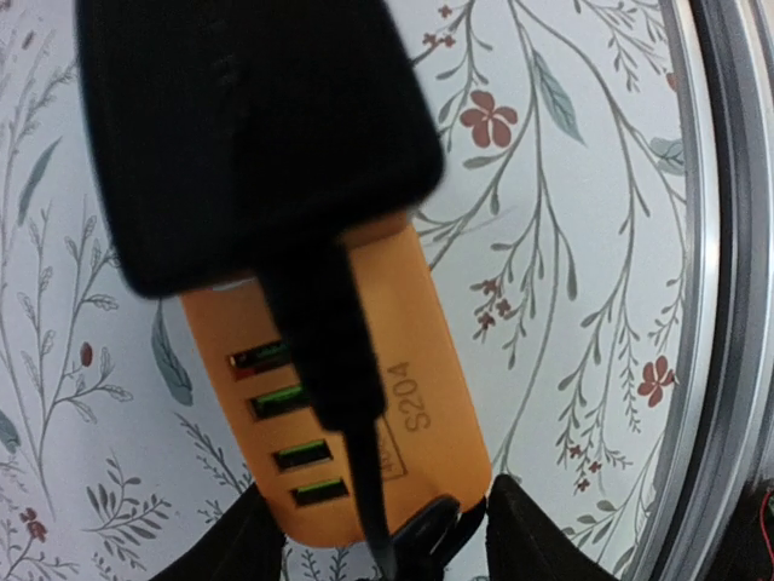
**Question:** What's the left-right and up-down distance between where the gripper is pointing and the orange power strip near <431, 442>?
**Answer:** Right 0.4 inches, up 1.0 inches.

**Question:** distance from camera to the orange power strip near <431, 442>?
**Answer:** About 3.0 inches.

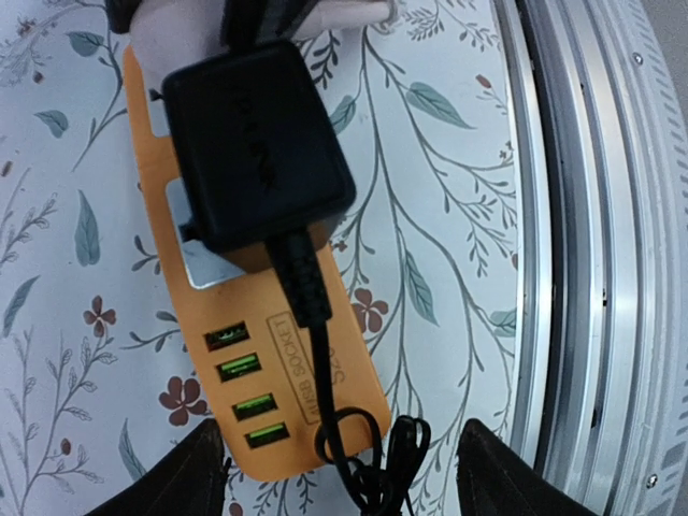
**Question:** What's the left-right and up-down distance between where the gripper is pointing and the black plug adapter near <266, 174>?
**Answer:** Left 0.5 inches, up 2.9 inches.

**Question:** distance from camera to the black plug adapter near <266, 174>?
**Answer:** About 2.2 inches.

